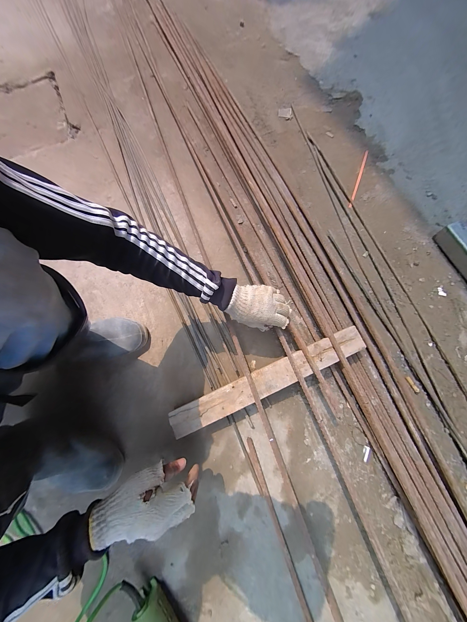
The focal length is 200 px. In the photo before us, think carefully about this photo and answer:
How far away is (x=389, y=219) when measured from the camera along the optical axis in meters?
0.670

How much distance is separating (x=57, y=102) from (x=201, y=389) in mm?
1519

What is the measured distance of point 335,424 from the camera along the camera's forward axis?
1.573 ft

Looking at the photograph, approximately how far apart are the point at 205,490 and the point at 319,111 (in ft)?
5.040

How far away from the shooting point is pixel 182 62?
105.1cm

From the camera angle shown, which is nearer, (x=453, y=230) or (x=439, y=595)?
(x=439, y=595)

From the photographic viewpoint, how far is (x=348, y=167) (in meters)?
0.757

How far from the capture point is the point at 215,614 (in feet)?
1.378

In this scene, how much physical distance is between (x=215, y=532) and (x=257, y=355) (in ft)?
1.334

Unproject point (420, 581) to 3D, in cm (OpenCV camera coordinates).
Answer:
(39.3, 56.8, 41.1)

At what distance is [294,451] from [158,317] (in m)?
0.493

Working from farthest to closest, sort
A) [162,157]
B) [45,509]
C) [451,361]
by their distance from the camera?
[162,157]
[451,361]
[45,509]

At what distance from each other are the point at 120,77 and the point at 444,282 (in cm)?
168.9

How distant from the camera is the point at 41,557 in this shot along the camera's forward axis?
248mm

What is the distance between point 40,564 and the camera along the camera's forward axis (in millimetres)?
244

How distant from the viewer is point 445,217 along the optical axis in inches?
26.21

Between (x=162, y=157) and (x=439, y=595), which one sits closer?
(x=439, y=595)

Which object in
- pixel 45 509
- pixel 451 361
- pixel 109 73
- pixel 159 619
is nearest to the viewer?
pixel 159 619

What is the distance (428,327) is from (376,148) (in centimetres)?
75.7

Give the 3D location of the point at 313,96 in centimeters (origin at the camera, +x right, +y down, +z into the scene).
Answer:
(40.9, -109.8, 100.2)

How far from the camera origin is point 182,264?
1.157 feet

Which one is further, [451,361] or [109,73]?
[109,73]

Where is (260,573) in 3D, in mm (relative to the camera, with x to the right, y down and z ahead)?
(59, 570, 426)
